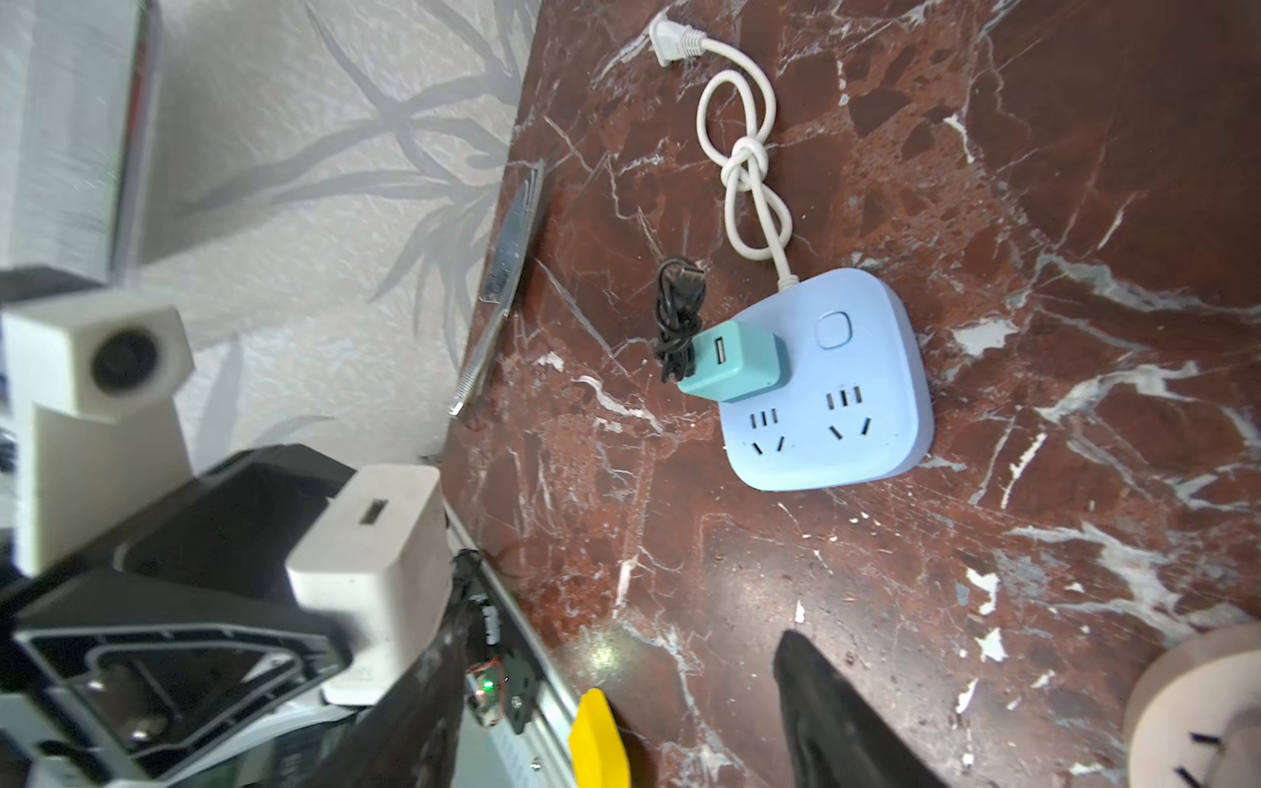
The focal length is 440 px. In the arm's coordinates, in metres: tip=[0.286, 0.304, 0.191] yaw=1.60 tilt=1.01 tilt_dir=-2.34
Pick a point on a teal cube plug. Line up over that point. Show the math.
Teal cube plug: pixel (737, 349)
Spot straight below the gripper: (899, 560)
Offset right in the picture ≈ -0.033 m
Offset up in the picture ≈ 0.090 m
Picture right, in the arm's axes = (cos(yaw), sin(yaw)) = (cos(1.60), sin(1.60)) = (-0.029, 1.000)
Picture up, in the arm's axes = (-sin(yaw), cos(yaw)) = (-1.000, -0.029)
Move = offset right × picture right + offset up × picture up = -0.033 × (-0.029, 1.000) + 0.090 × (-1.000, -0.029) = (-0.089, -0.036) m
New position = tip + move = (0.286, 0.304) + (-0.089, -0.036) = (0.197, 0.268) m
Distance to move = √((-0.089)² + (-0.036)²) = 0.096 m
Lined up to begin with (within 0.02 m)? 0.096 ≥ 0.02, so no
